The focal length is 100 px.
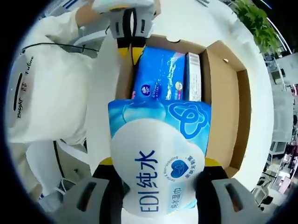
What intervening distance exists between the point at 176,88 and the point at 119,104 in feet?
0.41

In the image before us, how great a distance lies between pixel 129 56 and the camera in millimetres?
152

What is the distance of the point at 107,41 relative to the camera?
0.22 m

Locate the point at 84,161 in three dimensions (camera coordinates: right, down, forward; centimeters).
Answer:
(-29.2, 19.1, 27.6)

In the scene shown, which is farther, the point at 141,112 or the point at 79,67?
the point at 79,67

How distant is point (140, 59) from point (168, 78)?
0.229ft

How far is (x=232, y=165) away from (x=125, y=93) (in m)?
0.33

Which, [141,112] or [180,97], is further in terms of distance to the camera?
[180,97]

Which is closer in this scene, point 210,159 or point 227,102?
point 210,159

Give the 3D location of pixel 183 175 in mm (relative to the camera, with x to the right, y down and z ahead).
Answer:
(21, 49, 65)

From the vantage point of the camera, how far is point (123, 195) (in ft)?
0.20

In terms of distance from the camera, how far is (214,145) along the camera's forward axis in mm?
161

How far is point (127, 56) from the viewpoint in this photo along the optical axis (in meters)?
0.14

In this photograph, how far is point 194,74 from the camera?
0.583ft

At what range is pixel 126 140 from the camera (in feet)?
0.21

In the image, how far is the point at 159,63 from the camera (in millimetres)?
175

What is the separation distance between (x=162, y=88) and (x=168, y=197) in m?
0.16

